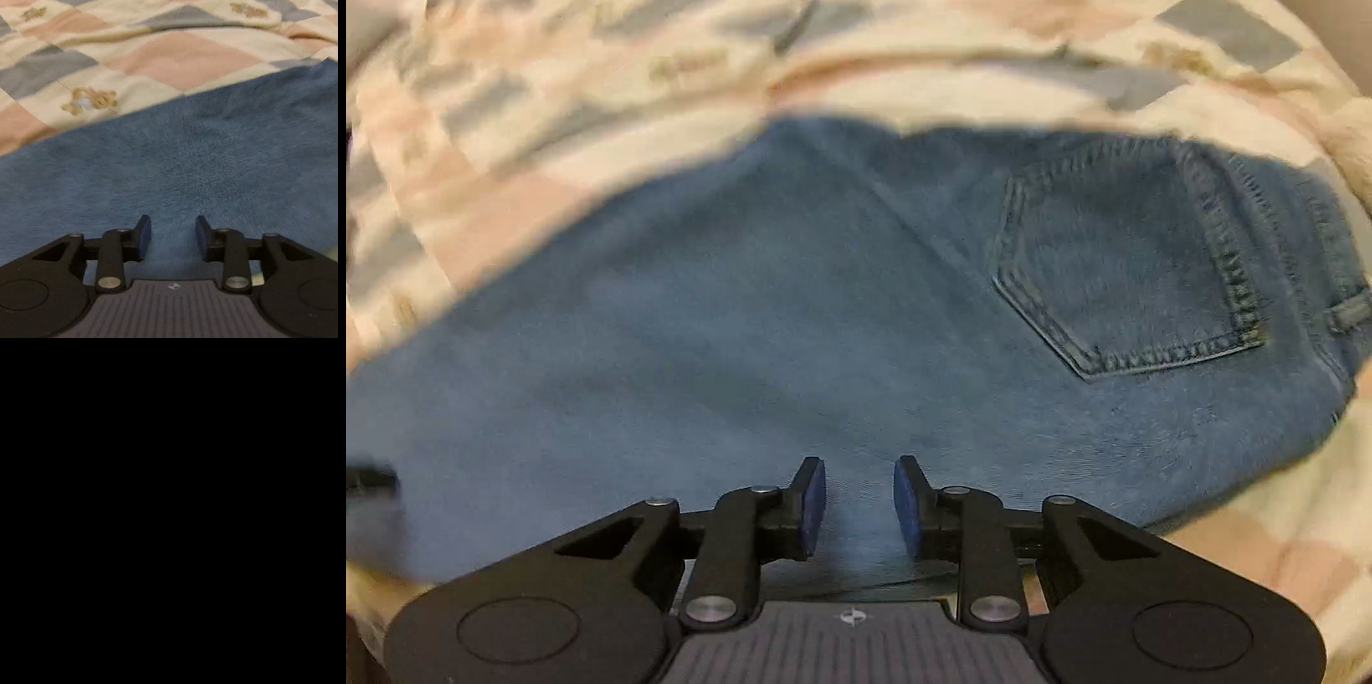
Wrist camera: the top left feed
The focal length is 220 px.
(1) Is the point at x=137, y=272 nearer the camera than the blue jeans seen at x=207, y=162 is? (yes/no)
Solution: Yes.
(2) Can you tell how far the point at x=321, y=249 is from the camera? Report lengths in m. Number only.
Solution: 0.167
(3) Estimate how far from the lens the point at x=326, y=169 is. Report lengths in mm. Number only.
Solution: 207
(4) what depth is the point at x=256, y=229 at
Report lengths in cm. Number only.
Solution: 18.6
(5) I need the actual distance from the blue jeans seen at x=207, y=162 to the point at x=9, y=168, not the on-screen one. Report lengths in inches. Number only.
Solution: 9.4
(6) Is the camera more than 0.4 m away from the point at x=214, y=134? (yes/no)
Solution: No.
